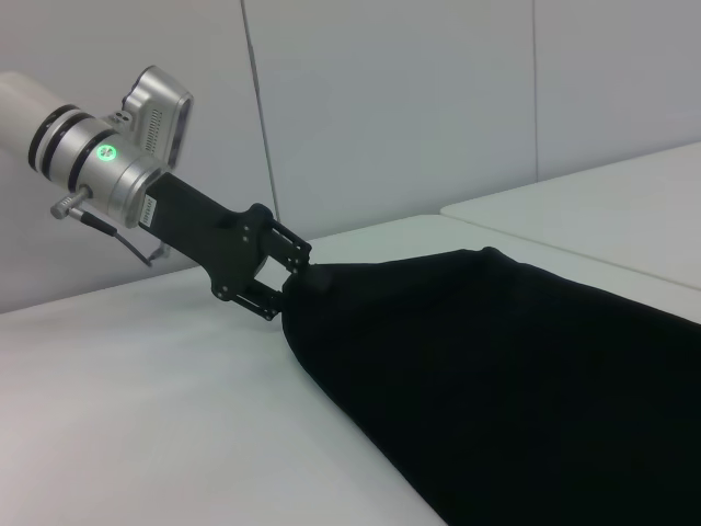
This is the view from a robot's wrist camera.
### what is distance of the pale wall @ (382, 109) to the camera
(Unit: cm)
~80.5 centimetres

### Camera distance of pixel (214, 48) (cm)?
~70.3 centimetres

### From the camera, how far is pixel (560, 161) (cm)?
~94.4 centimetres

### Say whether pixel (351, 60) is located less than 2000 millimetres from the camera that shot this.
Yes

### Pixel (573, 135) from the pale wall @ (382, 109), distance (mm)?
~306 millimetres

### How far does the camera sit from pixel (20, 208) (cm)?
~65.7 centimetres

